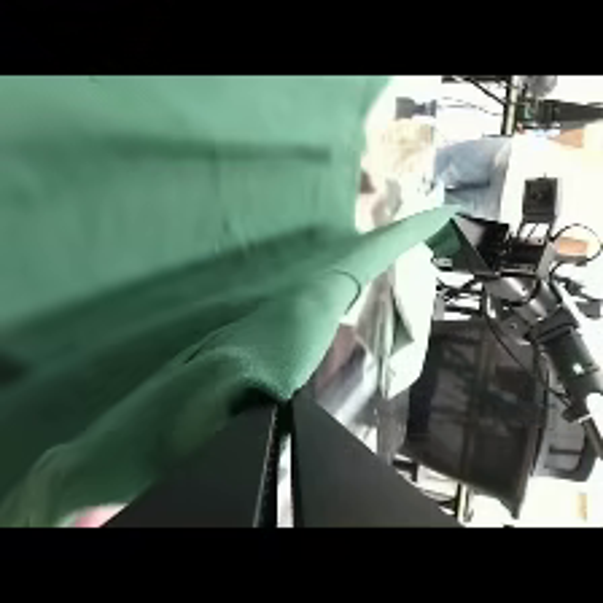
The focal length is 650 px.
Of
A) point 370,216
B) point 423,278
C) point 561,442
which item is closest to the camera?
point 370,216

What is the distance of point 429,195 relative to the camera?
3.457 feet

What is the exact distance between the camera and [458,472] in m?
1.799

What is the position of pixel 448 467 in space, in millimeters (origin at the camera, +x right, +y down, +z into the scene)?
(470, 438, 1818)

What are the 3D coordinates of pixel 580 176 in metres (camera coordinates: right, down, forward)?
(0.986, -0.446, 2.131)

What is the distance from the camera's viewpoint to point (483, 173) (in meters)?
2.255

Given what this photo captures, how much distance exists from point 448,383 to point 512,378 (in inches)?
7.49

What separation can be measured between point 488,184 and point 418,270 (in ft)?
4.512

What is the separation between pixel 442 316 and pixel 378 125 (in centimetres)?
148.1

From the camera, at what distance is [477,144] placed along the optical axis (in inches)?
89.12

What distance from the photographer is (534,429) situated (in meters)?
1.662

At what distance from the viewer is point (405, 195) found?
3.000 feet

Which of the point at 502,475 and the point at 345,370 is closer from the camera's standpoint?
the point at 345,370

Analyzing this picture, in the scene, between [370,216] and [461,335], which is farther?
[461,335]

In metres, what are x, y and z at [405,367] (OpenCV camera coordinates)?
(0.197, 0.089, 1.029)

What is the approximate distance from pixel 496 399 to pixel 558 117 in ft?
3.783

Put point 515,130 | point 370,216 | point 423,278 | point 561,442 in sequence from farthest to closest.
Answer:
point 515,130 → point 561,442 → point 423,278 → point 370,216

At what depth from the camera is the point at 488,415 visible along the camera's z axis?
1.751 m

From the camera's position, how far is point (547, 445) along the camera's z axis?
65.57 inches

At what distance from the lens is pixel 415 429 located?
1881 mm

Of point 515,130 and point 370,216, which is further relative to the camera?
point 515,130

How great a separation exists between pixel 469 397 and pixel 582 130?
1.068m

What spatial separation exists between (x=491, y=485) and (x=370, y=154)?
129.8cm
